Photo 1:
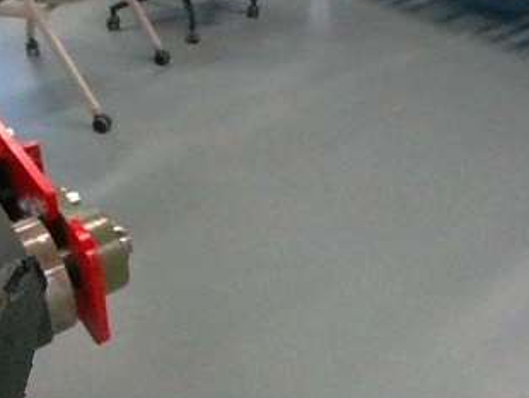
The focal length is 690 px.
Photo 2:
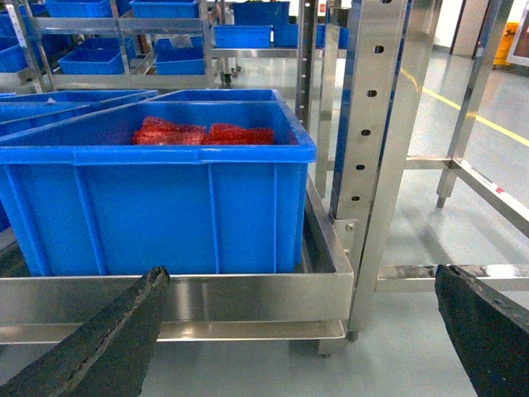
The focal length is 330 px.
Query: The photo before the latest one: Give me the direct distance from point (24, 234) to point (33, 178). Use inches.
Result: The straight-line distance between point (24, 234) and point (33, 178) is 2.2 inches.
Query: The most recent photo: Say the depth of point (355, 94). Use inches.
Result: The depth of point (355, 94) is 16.0 inches.
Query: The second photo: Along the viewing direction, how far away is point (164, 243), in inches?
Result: Point (164, 243) appears at a camera distance of 14.7 inches.
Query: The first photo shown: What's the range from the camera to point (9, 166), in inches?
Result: The depth of point (9, 166) is 21.8 inches.
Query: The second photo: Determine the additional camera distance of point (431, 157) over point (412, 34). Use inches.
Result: The depth of point (431, 157) exceeds that of point (412, 34) by 29.7 inches.
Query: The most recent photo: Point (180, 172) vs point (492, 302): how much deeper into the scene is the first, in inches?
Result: The range offset of point (180, 172) beyond point (492, 302) is 9.9 inches.
